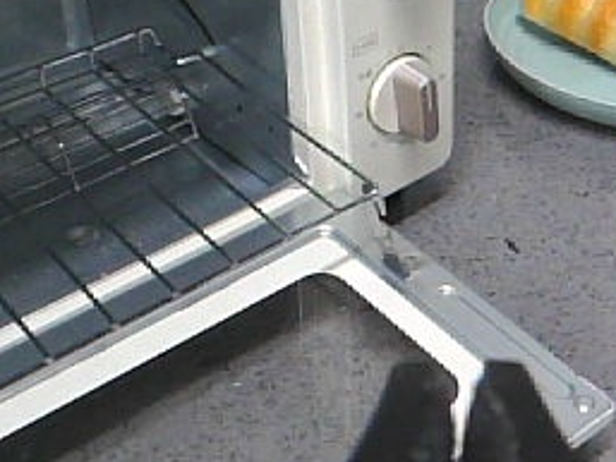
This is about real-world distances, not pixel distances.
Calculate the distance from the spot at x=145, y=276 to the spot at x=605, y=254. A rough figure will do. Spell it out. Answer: Twenty centimetres
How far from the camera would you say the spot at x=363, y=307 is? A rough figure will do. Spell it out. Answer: Fifty-one centimetres
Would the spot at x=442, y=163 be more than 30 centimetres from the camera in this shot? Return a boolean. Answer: True
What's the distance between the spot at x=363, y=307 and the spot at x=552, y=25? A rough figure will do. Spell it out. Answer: Twenty-five centimetres
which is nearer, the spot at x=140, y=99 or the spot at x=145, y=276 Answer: The spot at x=145, y=276
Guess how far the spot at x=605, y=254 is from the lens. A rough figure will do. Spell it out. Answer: Fifty-three centimetres
